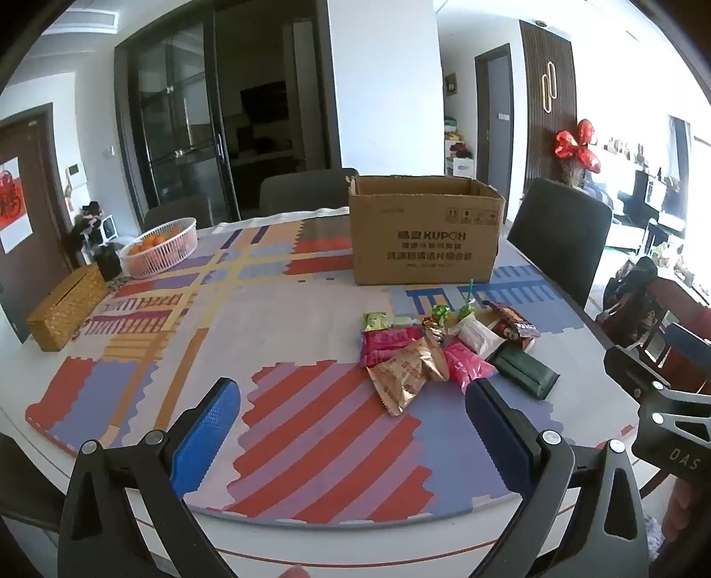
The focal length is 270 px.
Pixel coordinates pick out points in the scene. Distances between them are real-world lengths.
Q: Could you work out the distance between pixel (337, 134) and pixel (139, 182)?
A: 1.5 m
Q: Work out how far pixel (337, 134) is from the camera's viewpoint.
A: It's about 1.3 m away.
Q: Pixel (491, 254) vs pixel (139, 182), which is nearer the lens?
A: Pixel (491, 254), by the look of it.
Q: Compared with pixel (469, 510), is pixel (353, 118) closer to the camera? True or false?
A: false
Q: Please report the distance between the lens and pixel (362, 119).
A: Roughly 1.2 m.
